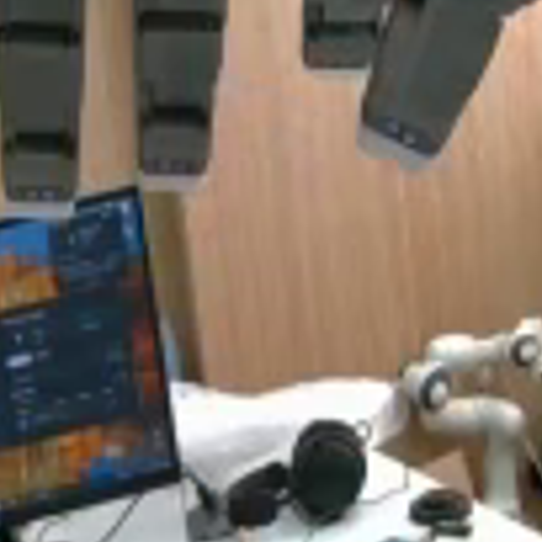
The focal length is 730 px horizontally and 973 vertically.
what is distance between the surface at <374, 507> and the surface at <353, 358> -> 169.8 centimetres
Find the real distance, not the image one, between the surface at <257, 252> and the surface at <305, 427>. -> 156.7 centimetres
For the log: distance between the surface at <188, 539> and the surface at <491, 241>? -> 219.9 centimetres
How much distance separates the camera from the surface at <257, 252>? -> 260.9 centimetres
